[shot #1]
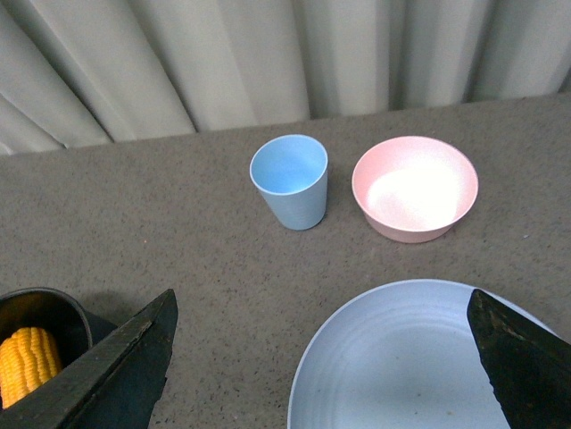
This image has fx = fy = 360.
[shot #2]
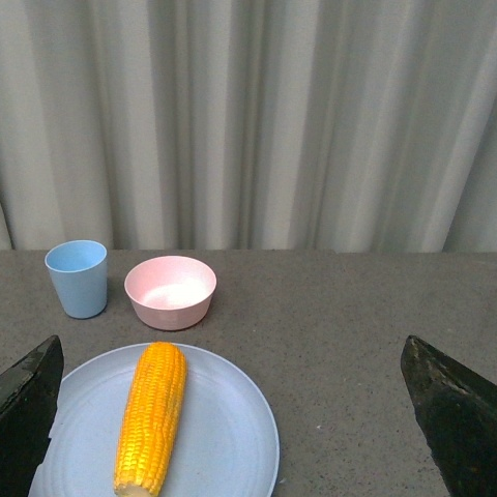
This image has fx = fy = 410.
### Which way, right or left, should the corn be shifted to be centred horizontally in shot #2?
right

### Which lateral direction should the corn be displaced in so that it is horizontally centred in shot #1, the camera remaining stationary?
right

